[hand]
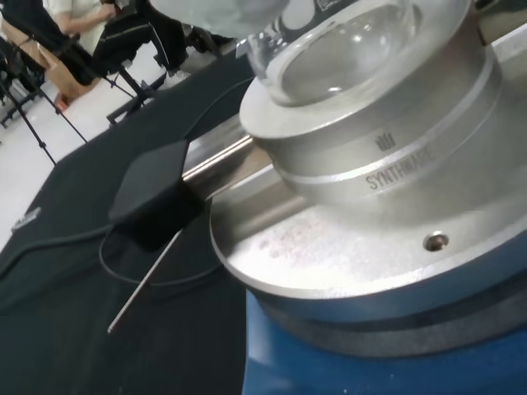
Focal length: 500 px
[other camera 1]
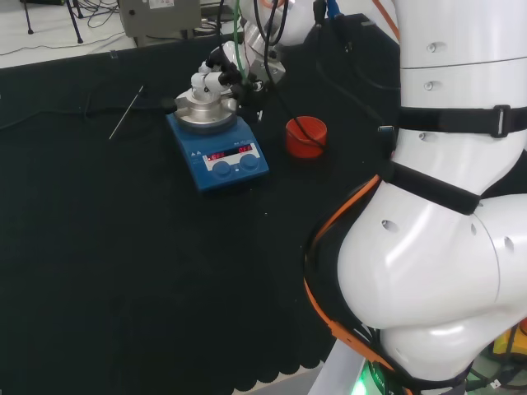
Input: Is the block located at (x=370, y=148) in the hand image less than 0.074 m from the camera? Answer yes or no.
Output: No.
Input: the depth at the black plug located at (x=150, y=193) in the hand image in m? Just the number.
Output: 0.172
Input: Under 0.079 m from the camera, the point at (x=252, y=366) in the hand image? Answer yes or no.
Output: No.
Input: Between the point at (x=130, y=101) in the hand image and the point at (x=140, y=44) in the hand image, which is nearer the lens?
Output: point at (x=140, y=44) in the hand image
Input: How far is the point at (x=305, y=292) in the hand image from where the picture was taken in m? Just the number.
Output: 0.131
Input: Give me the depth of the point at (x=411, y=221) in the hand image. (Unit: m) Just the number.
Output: 0.128
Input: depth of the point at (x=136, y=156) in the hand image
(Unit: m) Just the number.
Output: 0.584
